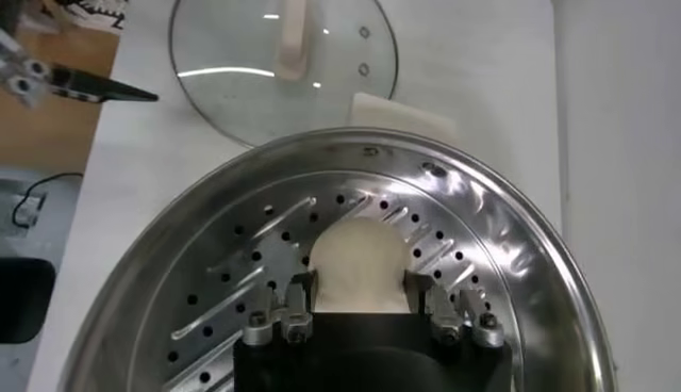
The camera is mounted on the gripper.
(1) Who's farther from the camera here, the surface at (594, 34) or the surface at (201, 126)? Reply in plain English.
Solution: The more distant is the surface at (594, 34).
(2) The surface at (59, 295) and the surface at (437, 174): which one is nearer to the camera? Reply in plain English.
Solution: That's the surface at (437, 174).
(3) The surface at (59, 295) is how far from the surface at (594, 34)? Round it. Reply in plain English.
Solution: I'd say 0.72 m.
